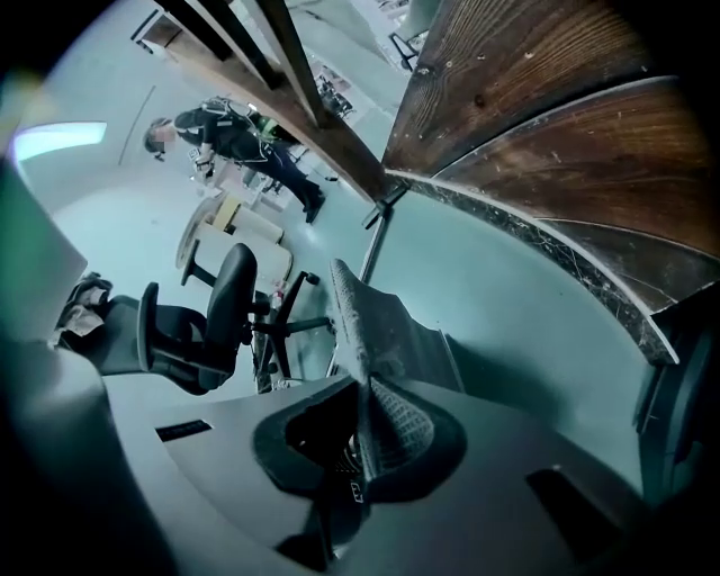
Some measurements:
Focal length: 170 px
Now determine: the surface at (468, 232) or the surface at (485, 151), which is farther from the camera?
The surface at (468, 232).
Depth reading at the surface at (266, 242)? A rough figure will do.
47 in.
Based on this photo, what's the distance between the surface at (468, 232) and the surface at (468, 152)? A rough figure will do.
10 in.
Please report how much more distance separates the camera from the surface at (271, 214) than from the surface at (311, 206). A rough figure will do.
41 in.
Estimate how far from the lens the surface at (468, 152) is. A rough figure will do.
11 in.
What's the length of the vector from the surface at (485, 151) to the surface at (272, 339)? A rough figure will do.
39 in.
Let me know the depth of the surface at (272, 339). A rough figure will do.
29 in.
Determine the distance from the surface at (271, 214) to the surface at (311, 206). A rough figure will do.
60 in.
